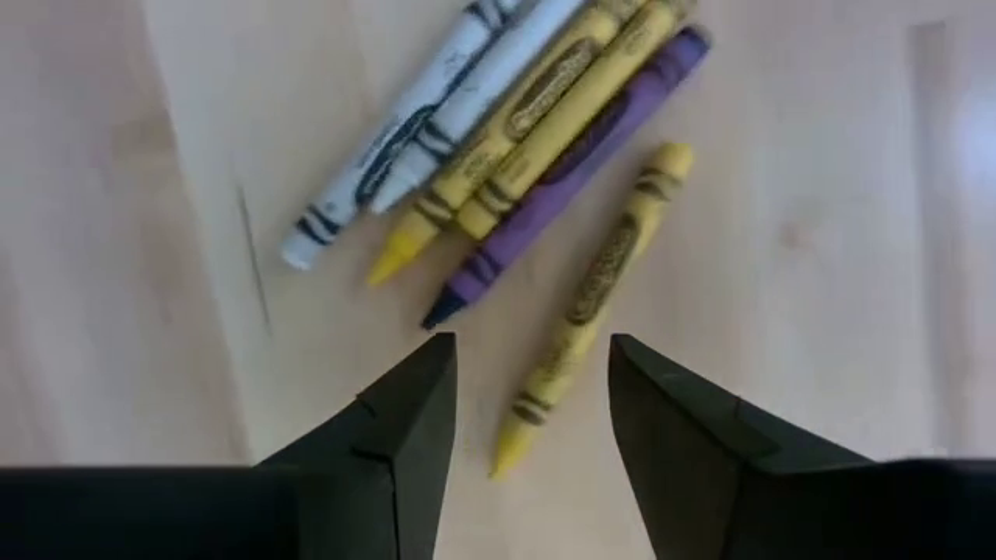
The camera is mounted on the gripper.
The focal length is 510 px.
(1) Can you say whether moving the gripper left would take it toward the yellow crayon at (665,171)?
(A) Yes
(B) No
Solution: B
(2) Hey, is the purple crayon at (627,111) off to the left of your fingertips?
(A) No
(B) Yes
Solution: A
